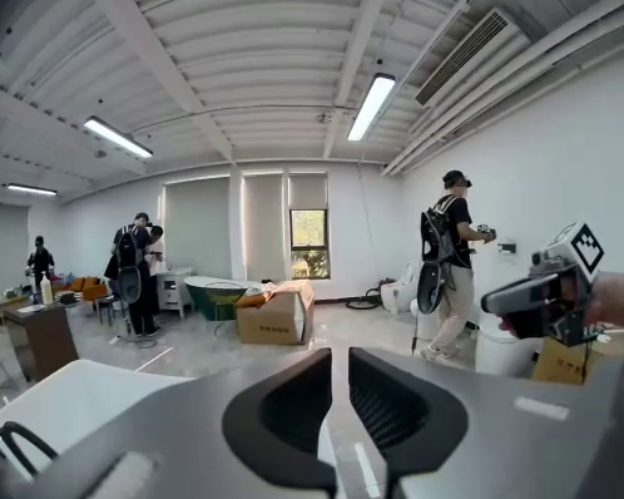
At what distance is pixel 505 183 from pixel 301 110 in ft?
8.625

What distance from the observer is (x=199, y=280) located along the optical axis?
3068 millimetres

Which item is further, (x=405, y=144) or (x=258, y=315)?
(x=405, y=144)

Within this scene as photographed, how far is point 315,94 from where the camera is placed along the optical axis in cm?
193.8

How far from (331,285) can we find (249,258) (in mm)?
1671

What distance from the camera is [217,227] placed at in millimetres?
3558

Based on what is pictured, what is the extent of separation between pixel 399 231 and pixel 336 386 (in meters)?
3.208

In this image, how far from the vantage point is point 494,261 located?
1.547m

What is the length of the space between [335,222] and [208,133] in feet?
8.485

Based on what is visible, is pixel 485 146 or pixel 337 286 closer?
pixel 485 146

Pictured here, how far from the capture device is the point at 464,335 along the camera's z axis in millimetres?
1703

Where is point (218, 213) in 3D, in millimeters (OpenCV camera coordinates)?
(-1817, -694, 3558)

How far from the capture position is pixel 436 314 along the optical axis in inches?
68.55

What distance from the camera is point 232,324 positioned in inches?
107.85

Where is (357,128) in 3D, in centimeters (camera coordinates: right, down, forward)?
(54.2, -156.5, 215.7)

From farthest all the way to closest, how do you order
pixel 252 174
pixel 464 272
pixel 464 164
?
pixel 252 174 → pixel 464 164 → pixel 464 272

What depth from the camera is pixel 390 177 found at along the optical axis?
143.78 inches

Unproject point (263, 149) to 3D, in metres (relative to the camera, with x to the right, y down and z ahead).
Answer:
(-0.903, -1.794, 3.235)

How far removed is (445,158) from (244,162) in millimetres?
3515

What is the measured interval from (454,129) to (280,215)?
3.204 metres

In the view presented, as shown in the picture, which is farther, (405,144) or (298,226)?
(298,226)

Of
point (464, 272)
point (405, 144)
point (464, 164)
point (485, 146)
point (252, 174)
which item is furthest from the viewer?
point (252, 174)

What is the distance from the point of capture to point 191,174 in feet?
11.258
